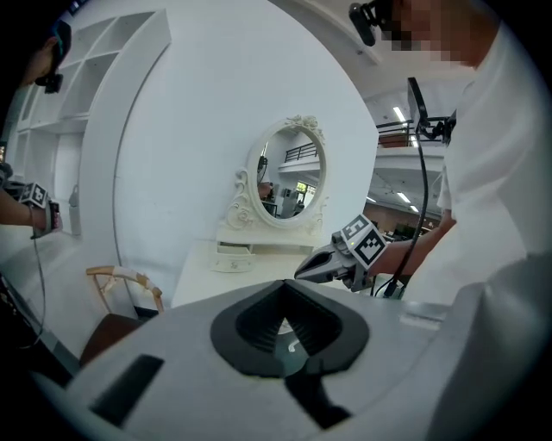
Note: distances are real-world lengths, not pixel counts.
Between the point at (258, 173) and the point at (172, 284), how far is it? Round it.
~37 in
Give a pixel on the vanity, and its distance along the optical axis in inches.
(250, 276), 21 in
